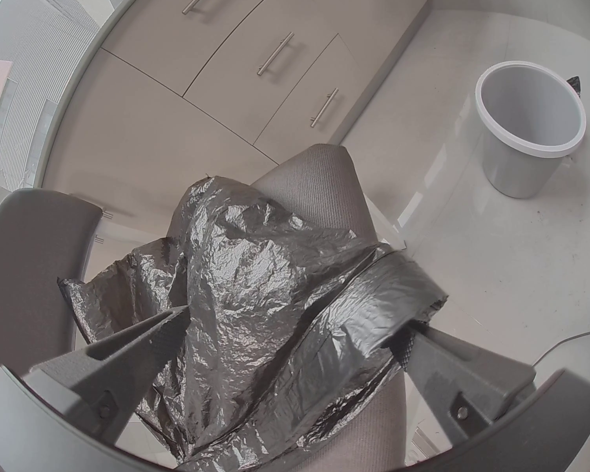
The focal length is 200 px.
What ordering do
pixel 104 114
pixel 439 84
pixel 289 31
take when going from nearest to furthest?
pixel 104 114, pixel 289 31, pixel 439 84

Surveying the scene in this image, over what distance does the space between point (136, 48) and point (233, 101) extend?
0.848ft

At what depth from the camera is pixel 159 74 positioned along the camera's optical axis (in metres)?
0.292

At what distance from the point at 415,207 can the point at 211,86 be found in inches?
24.44

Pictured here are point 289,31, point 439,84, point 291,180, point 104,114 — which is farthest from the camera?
point 439,84

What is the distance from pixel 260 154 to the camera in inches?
21.58

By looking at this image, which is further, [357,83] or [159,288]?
[357,83]

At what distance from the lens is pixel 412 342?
7.3 cm

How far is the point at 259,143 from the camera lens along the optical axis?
1.724 feet

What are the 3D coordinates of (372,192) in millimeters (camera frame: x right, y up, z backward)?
(254, 138, -630)

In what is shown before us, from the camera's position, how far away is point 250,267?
0.386 ft

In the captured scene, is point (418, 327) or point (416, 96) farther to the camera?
point (416, 96)

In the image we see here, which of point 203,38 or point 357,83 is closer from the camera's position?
point 203,38

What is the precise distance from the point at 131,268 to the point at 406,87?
39.97 inches

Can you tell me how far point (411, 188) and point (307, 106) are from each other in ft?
1.303

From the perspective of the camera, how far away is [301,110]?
536 millimetres

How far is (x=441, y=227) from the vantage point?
0.476m

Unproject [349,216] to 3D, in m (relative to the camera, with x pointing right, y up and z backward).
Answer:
(0.043, 0.014, -0.157)

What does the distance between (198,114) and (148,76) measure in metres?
0.145

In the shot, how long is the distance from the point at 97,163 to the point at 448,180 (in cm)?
89.6

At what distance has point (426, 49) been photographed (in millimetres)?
576

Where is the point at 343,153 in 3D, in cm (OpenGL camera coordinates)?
(4.9, 8.1, -18.8)

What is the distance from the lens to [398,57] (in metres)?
0.657
